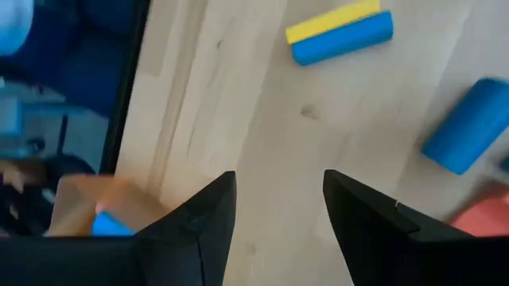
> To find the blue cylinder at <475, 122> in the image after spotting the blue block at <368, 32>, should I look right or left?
right
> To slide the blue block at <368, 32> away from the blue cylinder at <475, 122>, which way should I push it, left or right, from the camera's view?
left
